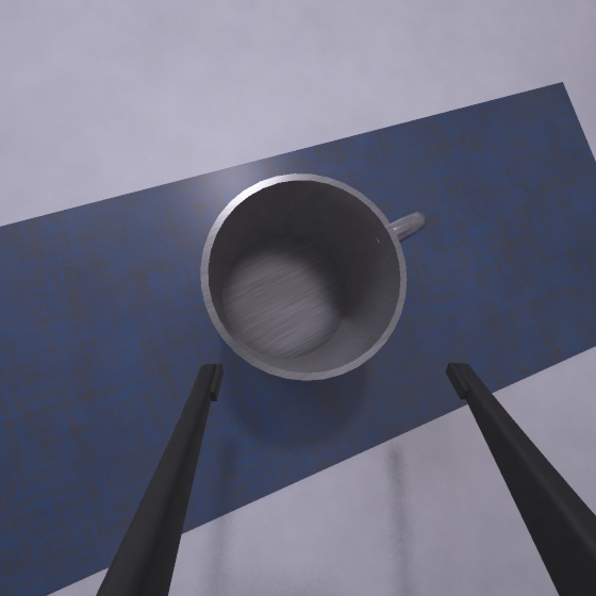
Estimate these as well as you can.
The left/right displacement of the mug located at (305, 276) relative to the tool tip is 8 millimeters to the left.
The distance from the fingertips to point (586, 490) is 253 millimeters.
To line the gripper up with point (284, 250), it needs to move 23 millimeters to the left.
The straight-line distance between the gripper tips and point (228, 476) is 124 millimeters.
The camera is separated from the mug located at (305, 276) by 222 millimeters.
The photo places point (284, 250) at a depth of 221 millimeters.
